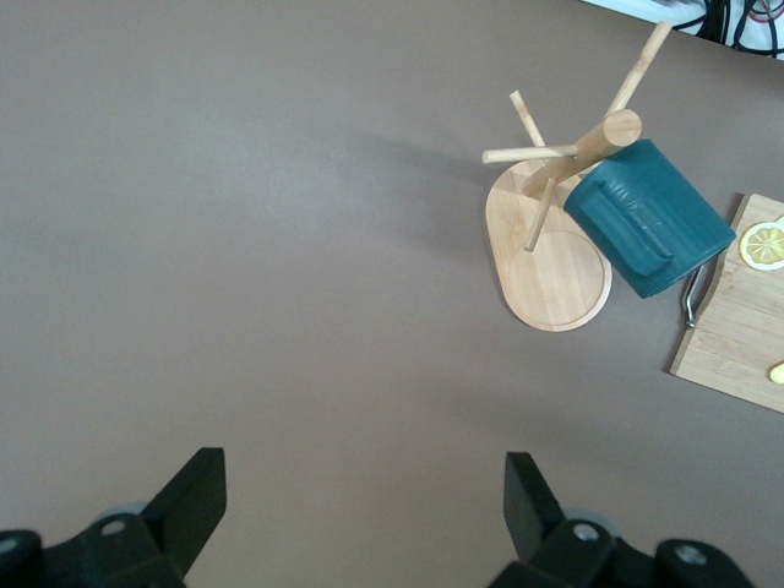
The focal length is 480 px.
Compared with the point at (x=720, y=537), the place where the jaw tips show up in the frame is higher.
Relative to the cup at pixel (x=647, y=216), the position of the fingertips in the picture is lower.
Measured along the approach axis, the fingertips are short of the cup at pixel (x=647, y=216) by 179 millimeters.
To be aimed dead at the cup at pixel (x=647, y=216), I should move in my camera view up.
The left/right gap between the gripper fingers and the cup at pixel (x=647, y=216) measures 188 millimeters to the right.
